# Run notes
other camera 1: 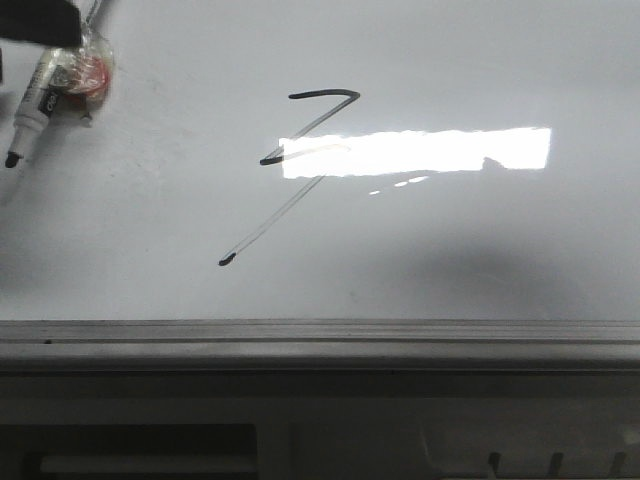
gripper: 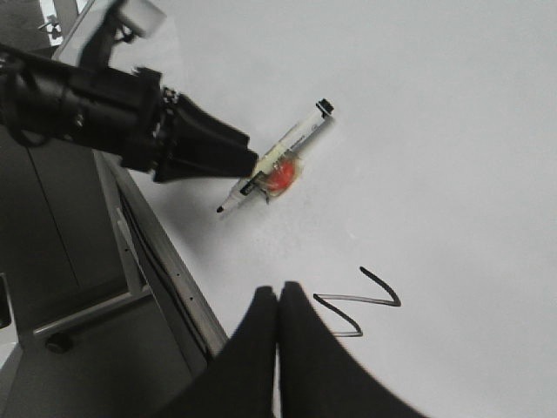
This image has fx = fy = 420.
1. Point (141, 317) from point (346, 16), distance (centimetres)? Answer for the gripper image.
119.7 centimeters.
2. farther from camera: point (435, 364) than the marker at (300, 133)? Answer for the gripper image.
Nope.
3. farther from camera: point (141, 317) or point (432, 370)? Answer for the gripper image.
Point (141, 317).
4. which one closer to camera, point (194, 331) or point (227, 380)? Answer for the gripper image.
Point (227, 380).
